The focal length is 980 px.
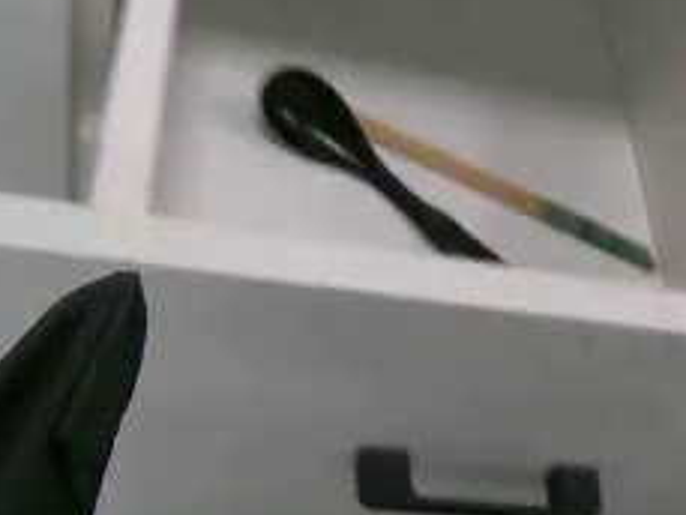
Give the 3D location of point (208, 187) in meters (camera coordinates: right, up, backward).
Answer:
(-0.067, 0.034, -0.517)

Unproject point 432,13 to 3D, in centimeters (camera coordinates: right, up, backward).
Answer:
(5.9, 15.3, -63.5)

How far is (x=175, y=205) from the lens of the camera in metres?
0.506

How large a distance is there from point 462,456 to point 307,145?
0.216m

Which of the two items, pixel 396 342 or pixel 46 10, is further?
pixel 46 10

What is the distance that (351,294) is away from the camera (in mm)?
288

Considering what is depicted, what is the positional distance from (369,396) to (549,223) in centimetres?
26.1

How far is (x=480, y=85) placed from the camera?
1.997ft

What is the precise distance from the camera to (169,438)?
1.184ft

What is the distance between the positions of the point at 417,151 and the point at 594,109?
0.133m

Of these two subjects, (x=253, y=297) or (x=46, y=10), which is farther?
(x=46, y=10)

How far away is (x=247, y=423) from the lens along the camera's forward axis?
0.352 m

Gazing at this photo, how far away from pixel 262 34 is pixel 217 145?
0.086 metres

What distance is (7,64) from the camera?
1.740ft

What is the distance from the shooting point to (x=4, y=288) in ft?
0.916

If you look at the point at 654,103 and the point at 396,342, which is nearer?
the point at 396,342

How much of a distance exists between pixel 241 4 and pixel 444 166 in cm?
15.2

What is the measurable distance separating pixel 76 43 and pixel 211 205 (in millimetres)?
105

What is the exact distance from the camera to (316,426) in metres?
0.358

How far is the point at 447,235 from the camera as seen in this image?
1.731 ft

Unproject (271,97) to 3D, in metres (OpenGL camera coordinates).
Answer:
(-0.036, 0.084, -0.539)
